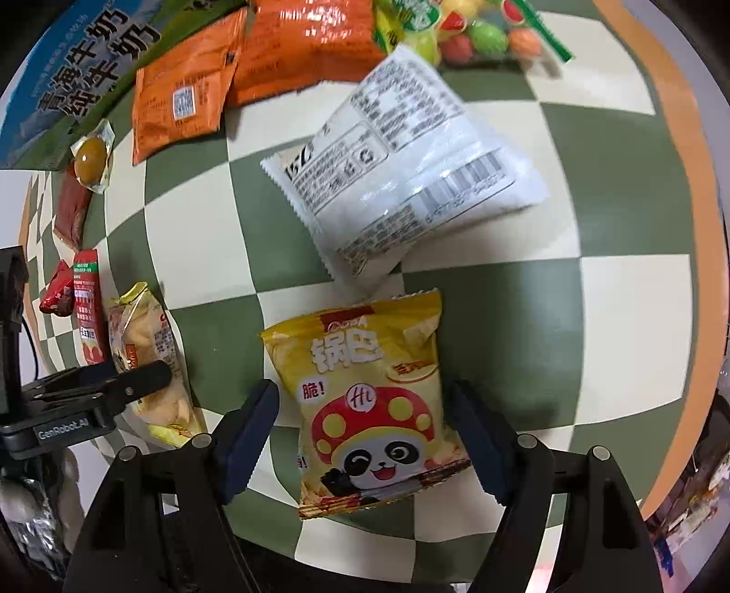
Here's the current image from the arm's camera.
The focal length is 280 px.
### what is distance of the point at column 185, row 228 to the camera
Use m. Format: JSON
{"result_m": 0.134}

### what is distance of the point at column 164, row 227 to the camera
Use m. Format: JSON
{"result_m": 0.138}

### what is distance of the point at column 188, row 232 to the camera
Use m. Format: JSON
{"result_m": 0.134}

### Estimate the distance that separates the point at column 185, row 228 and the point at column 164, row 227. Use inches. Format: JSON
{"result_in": 0.9}

